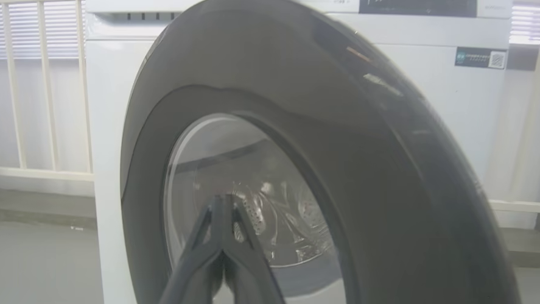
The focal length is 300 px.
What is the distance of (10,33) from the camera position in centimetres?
122.2

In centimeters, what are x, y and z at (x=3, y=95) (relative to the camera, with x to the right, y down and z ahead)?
(-127.6, -28.0, 127.4)

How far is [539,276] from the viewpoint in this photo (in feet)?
3.96

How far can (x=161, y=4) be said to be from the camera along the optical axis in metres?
0.42

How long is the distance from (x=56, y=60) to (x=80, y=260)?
2.928ft

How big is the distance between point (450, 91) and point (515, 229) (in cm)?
148.0

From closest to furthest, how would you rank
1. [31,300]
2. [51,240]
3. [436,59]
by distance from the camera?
[436,59]
[31,300]
[51,240]

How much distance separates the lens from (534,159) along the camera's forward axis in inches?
54.10

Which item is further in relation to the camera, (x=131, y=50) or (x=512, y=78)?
(x=512, y=78)

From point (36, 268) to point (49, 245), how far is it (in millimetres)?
176

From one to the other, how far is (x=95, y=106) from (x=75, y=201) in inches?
49.13

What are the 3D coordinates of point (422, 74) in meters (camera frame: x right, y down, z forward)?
(0.200, -0.102, 0.424)

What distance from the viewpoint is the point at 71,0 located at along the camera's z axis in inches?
46.59

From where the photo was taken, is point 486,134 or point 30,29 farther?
point 30,29

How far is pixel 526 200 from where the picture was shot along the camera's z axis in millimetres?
1404

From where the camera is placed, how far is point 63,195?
1.47 m

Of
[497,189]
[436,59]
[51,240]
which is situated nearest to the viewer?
[436,59]

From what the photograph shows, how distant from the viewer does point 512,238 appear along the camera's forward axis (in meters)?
1.39

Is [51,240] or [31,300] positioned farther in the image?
[51,240]

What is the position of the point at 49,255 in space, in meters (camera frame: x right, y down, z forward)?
(-0.881, 0.414, 1.056)

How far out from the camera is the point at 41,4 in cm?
119.3

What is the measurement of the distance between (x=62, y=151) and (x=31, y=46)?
49.5 centimetres

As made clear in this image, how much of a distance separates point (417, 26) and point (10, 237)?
1624mm
